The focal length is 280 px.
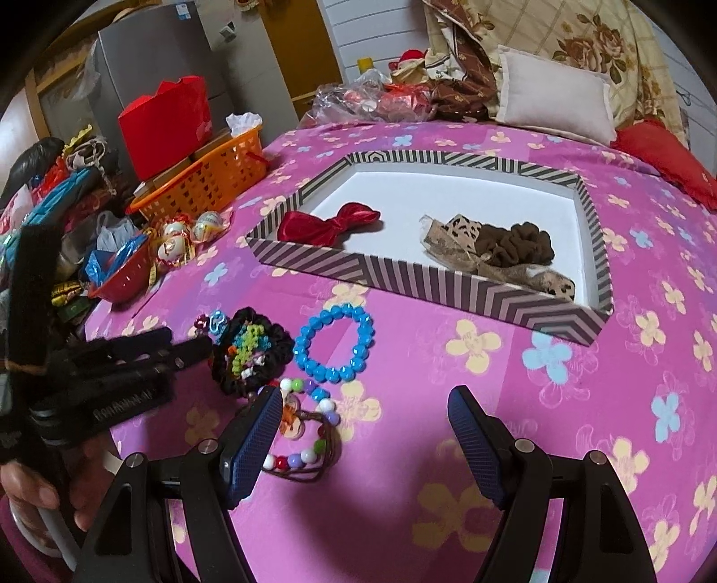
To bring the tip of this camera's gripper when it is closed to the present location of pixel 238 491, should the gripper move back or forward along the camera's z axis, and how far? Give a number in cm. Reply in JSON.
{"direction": "back", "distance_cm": 6.7}

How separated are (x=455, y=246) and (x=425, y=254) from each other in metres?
0.036

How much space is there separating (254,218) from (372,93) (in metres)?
0.733

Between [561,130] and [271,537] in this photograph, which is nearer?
[271,537]

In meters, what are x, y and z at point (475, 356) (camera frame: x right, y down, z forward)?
(0.073, 0.024, 0.165)

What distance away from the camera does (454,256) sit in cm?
20.2

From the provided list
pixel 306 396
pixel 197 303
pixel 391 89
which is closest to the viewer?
pixel 306 396

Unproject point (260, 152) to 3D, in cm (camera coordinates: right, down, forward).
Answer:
(-21.3, -35.1, 48.1)

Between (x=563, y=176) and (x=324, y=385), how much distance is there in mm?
342

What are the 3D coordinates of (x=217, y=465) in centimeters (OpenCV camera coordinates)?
(-4.3, 4.3, 6.6)

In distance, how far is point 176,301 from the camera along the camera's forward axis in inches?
11.72

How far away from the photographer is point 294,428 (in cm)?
15.7

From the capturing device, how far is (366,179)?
36.4 cm

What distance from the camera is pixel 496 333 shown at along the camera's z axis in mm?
170

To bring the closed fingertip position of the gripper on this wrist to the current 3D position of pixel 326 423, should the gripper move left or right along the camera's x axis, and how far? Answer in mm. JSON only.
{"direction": "left", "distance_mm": 21}

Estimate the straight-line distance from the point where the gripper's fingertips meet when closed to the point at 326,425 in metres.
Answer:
0.042

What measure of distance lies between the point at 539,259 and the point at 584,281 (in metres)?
0.048

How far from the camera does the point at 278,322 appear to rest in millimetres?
226

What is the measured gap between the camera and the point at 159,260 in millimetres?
341

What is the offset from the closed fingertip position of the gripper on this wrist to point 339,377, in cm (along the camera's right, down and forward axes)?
(-1.5, 0.1, 4.7)

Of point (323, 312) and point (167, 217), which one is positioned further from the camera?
point (167, 217)

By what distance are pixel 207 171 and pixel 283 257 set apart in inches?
13.13

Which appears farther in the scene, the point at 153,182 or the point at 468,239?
the point at 153,182

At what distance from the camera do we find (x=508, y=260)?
165mm

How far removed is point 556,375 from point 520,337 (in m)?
0.036

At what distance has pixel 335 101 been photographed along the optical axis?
675mm

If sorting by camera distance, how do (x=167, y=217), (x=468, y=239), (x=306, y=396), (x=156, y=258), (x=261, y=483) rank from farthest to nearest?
(x=167, y=217) → (x=156, y=258) → (x=468, y=239) → (x=306, y=396) → (x=261, y=483)
